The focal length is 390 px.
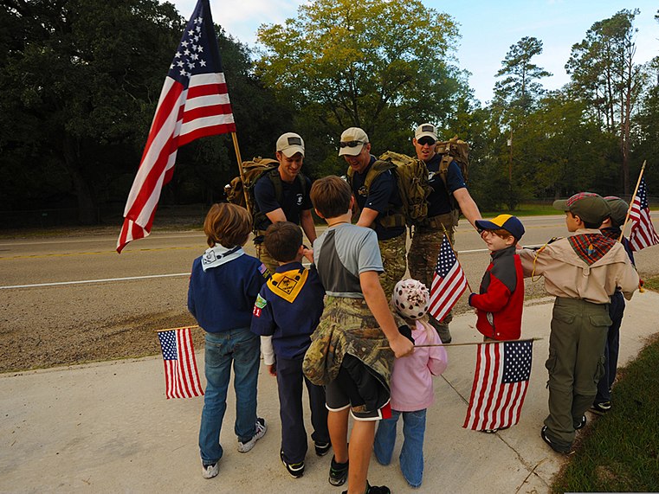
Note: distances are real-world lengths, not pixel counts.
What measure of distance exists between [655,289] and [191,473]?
277 inches

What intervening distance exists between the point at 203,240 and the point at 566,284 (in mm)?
12067

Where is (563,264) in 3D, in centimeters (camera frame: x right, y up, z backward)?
(150, -11, -246)

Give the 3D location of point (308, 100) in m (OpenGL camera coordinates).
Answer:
(-1.24, 8.73, -23.06)

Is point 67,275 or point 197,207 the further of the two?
point 197,207

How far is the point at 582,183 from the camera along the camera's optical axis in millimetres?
42435

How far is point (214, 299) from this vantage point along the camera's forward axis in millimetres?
2383

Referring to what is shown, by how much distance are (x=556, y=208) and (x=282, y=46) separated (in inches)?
891

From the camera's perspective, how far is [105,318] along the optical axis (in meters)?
5.37

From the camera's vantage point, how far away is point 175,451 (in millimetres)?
2619

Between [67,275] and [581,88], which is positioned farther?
[581,88]

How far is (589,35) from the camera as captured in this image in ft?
147

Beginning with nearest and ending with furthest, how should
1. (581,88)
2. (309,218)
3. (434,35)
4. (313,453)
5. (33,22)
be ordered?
1. (313,453)
2. (309,218)
3. (33,22)
4. (434,35)
5. (581,88)

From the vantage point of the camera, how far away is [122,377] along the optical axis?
3593 mm

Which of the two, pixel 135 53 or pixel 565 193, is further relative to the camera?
pixel 565 193

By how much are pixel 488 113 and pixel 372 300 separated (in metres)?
40.6

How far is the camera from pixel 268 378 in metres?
3.59

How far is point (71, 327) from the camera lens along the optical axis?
507cm

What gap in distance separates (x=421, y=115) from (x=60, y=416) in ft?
78.3

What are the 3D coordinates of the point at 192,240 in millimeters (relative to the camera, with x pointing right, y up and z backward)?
(-4758, 238, -13476)

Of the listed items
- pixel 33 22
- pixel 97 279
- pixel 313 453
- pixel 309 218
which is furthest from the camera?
pixel 33 22

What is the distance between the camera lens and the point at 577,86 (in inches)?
1834

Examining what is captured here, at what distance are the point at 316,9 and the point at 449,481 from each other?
24.4m
